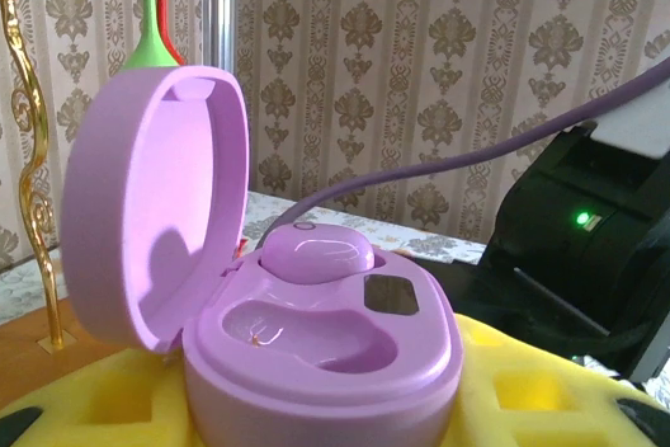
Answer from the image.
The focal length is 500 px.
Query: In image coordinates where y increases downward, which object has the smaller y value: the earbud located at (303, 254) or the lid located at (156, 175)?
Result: the lid
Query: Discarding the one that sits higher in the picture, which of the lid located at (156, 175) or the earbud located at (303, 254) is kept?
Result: the earbud
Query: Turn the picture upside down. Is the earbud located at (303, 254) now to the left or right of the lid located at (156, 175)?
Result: left
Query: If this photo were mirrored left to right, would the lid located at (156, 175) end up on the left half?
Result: no
